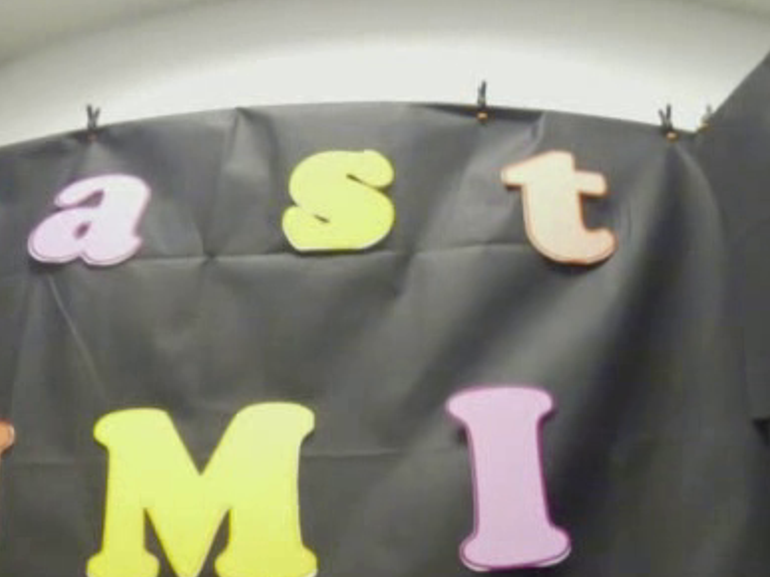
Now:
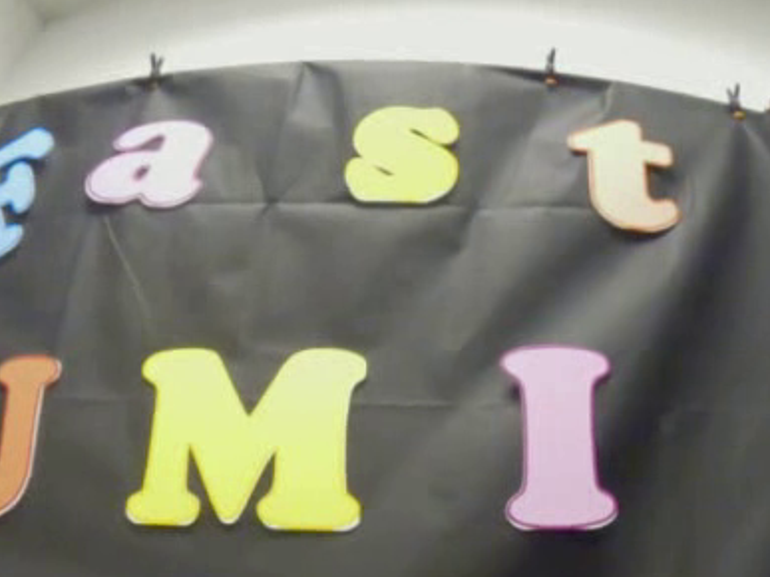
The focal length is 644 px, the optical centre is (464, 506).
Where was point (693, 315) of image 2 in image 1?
[635, 344]
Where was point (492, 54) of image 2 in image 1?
[424, 90]
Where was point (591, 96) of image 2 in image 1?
[524, 128]
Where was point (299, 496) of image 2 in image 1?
[256, 551]
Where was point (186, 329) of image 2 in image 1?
[134, 389]
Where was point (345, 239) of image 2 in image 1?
[285, 290]
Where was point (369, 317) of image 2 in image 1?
[313, 368]
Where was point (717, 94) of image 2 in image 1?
[649, 117]
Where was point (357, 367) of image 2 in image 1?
[304, 419]
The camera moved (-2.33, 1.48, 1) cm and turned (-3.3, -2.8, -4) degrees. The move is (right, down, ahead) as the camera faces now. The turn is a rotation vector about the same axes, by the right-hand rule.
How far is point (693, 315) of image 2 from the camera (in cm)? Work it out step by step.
Match in image 1: (635, 344)
Lens distortion: too large to triangulate
Depth by eye ≈ 94.0 cm
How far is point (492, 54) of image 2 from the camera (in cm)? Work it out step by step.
Match in image 1: (424, 90)
Lens distortion: too large to triangulate
Depth by eye ≈ 100.7 cm
